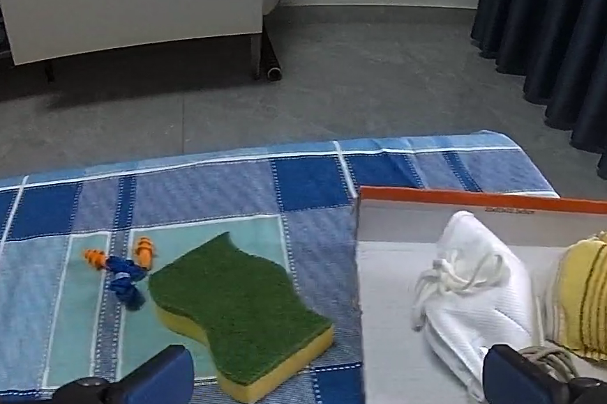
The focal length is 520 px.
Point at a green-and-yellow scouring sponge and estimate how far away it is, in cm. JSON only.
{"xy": [241, 313], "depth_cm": 29.6}
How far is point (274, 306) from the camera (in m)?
0.303
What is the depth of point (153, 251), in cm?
36.2
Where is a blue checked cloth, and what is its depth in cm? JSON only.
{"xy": [15, 260], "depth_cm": 34.7}
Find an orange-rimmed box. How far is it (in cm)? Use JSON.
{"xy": [503, 203], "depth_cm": 36.3}
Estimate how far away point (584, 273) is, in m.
0.314
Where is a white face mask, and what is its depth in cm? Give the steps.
Pixel: (471, 295)
Edges: (427, 350), (518, 258)
Apparent size = √((518 - 427)² + (350 - 258)²) = 129 px
True size ≈ 8.1 cm
Distance = focal length × true size / apparent size = 520 × 8.1 / 129 = 32.7 cm
